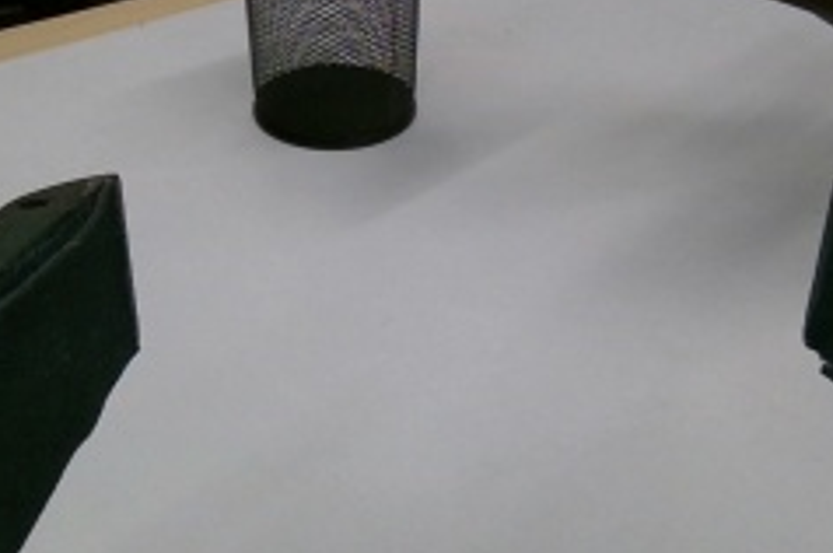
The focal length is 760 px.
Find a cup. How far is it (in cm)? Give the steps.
Location: (348, 54)
Endpoints: (250, 19), (418, 19)
Size in pixels = 418 - 250 = 168 px
Real size ~ 7.6 cm
Depth = focal length * real size / size in pixels = 760 * 7.6 / 168 = 34.4 cm
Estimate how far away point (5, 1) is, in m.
1.834
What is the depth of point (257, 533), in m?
0.203
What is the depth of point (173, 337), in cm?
26.0
